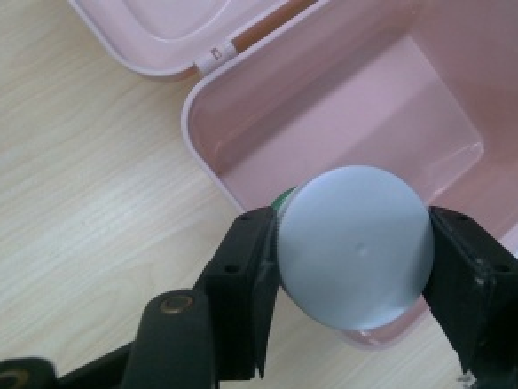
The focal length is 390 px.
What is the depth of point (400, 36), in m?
0.328
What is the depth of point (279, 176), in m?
0.306
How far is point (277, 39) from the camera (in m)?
0.187
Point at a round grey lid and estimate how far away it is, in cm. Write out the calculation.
Location: (355, 256)
Endpoints: (355, 166), (355, 331)
Size in pixels = 331 - 166 = 165 px
True size ~ 4.0 cm
Distance = focal length * true size / size in pixels = 390 * 4.0 / 165 = 9.5 cm
